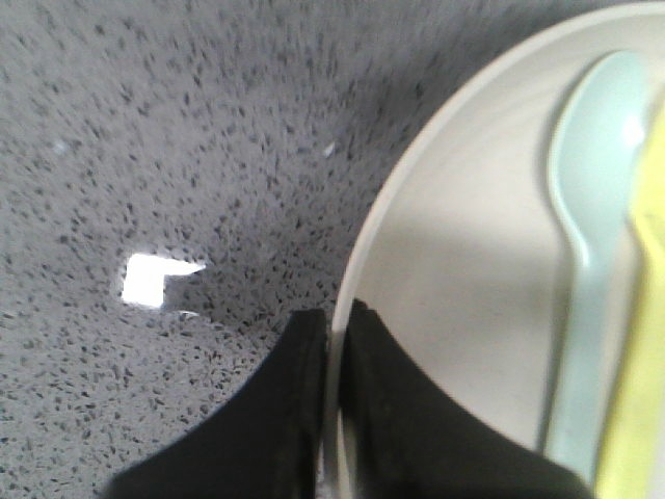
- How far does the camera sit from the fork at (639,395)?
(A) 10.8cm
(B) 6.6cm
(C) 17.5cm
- (C)
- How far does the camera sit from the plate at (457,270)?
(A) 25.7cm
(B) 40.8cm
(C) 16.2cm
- (C)
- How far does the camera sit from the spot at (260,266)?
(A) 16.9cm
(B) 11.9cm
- (A)
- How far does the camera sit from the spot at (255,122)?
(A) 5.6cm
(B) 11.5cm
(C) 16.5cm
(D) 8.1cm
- (C)
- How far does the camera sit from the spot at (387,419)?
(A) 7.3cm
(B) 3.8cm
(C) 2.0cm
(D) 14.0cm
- (A)
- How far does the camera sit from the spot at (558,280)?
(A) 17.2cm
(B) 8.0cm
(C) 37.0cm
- (A)
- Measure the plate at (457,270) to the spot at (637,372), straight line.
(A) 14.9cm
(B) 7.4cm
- (B)
